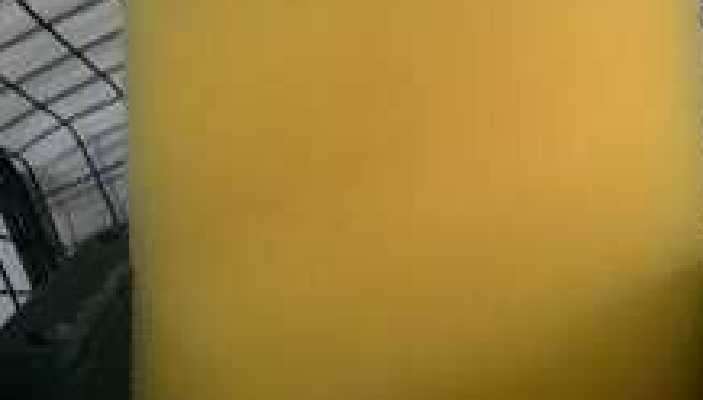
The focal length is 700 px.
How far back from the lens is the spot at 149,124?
2.8 inches.
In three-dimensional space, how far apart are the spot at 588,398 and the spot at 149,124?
Close to 2.1 inches.
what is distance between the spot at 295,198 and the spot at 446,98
Looks like 0.7 inches.
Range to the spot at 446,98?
The camera is 2.8 inches from the spot at 446,98.
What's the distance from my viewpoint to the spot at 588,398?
I'd estimate 2.8 inches.
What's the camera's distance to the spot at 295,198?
Looks like 2.8 inches.
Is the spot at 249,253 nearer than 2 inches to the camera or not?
Nope.
